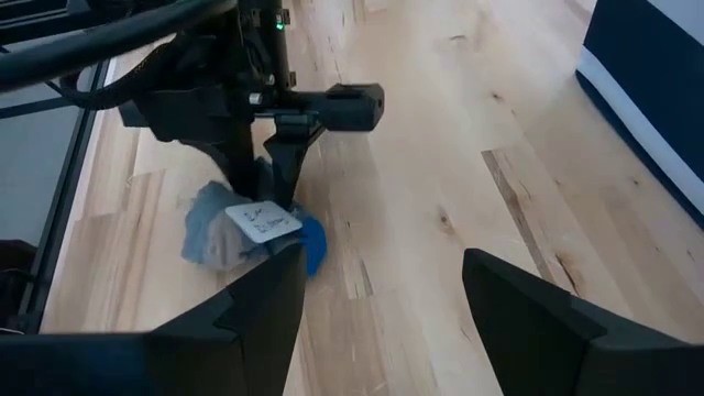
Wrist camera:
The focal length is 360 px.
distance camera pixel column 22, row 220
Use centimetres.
123.3

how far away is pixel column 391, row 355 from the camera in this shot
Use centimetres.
23.1

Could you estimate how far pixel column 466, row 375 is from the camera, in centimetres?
22.1

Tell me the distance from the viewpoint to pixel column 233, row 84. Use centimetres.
19.5

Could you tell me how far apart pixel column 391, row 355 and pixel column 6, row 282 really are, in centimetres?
28.3

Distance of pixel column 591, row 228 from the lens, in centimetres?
26.1

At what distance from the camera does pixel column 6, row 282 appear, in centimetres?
25.9

